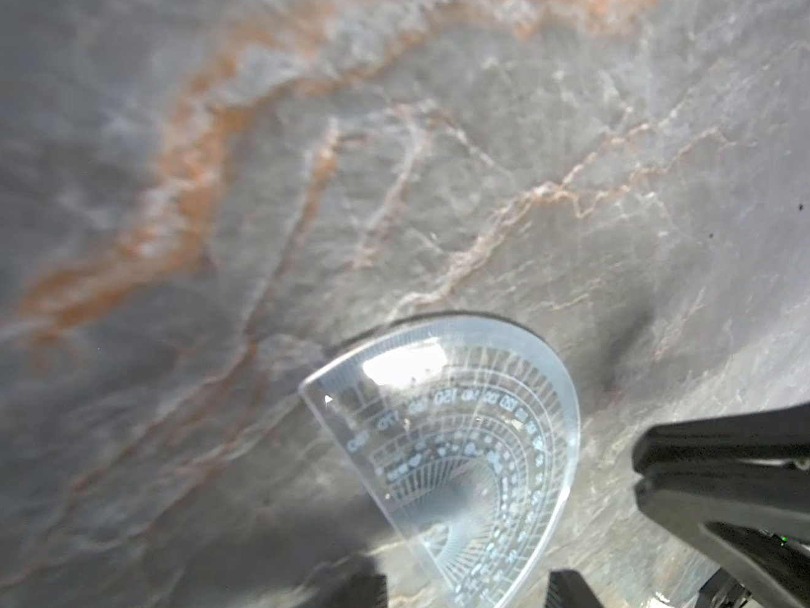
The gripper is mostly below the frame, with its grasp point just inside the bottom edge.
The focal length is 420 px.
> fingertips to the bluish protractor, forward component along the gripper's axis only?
14 mm
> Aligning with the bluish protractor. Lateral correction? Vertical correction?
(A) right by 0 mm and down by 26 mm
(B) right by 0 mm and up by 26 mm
B
